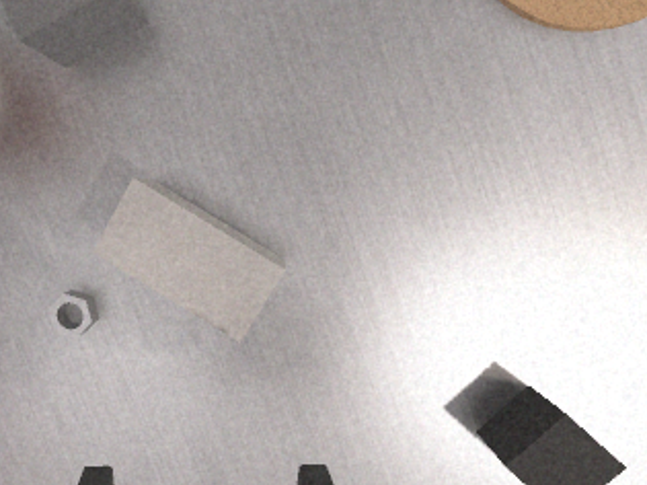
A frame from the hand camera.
Work out whether the point at column 510, row 434 or the block near column 189, row 257 is the more distant one.
=> the point at column 510, row 434
How far does the camera sit from the nut near column 66, row 321?
=> 18.9 cm
Need depth of the point at column 399, row 138 from the camera.
=> 19.8 cm
Camera distance of the point at column 522, row 459?
=> 18.4 cm
How far is the point at column 471, row 381 from me, looking through this camera?
=> 20.8 cm
Range to the point at column 44, row 299?
=> 19.0 cm
